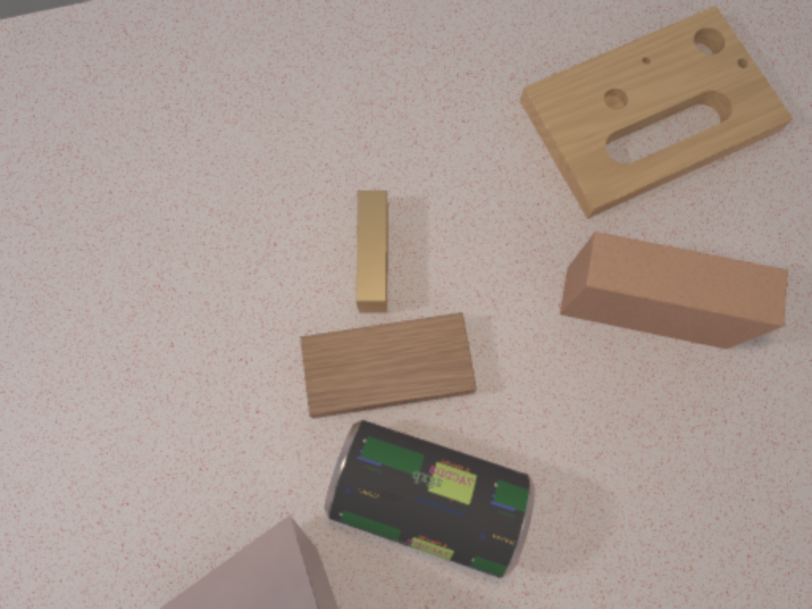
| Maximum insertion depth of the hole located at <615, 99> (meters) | 0.011 |
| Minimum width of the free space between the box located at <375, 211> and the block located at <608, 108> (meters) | 0.134 |
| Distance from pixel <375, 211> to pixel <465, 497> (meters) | 0.207 |
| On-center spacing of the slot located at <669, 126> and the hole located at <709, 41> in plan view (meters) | 0.084 |
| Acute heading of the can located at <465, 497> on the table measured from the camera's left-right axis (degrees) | 18 |
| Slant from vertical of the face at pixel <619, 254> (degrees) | 90 |
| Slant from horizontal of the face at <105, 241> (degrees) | 0 |
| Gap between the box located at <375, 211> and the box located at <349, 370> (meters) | 0.013 |
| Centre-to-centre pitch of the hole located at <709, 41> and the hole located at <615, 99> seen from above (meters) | 0.093 |
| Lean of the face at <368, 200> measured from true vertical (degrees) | 90 |
